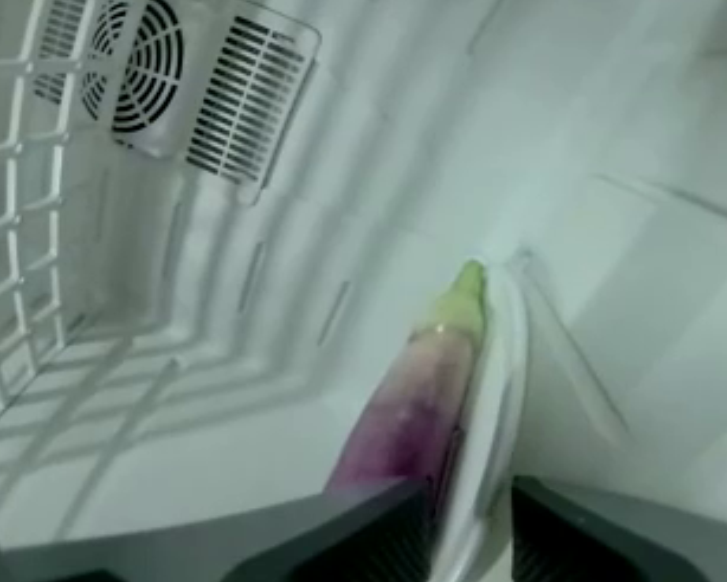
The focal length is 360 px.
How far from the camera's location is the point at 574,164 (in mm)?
160

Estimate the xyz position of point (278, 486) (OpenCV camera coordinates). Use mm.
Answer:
(-57, 118, 209)

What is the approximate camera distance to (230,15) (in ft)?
0.563

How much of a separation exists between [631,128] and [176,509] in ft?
0.997

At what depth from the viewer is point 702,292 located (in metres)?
0.069

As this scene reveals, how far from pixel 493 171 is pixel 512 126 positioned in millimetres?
27

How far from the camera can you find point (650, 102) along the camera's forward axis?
4.74 inches

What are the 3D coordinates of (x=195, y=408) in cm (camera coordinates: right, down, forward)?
(-11.4, 7.5, 23.5)

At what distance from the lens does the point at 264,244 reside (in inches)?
9.15

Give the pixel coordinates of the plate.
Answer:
(477, 495)

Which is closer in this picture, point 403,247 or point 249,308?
point 403,247

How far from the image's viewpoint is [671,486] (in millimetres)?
57

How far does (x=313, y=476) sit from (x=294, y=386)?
7.3 cm

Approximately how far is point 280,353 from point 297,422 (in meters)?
0.051

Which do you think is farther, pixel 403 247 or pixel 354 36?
pixel 403 247

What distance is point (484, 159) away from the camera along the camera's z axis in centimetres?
18.3

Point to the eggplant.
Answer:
(403,403)

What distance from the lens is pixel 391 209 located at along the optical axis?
207 mm

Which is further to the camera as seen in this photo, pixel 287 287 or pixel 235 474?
pixel 287 287

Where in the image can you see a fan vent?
(164, 69)
